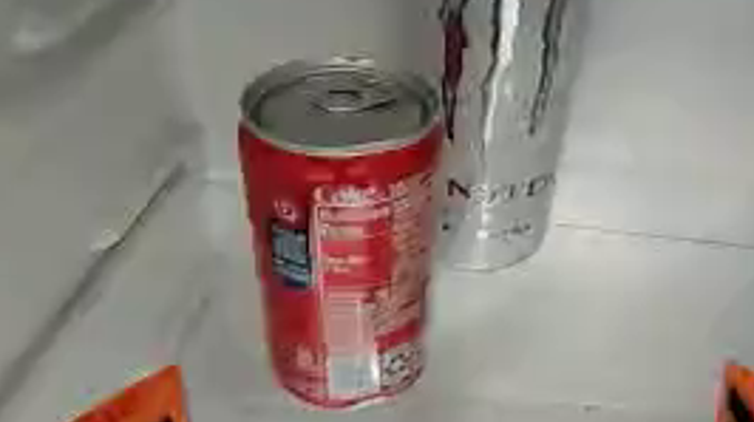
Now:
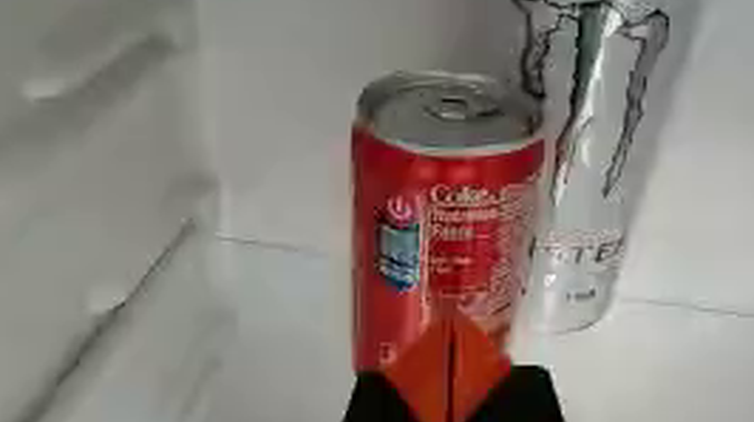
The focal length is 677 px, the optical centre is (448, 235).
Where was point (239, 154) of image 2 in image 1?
[221, 103]
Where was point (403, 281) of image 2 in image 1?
moved
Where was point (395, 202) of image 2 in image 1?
moved
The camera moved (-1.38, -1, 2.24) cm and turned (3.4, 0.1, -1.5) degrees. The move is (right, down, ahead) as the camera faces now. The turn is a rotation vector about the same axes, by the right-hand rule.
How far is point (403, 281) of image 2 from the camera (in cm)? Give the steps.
In image 1: it moved, so can't triangulate
Depth by eye ≈ 19.3 cm
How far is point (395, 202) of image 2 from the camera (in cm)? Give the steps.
In image 1: it moved, so can't triangulate
Depth by eye ≈ 18.1 cm
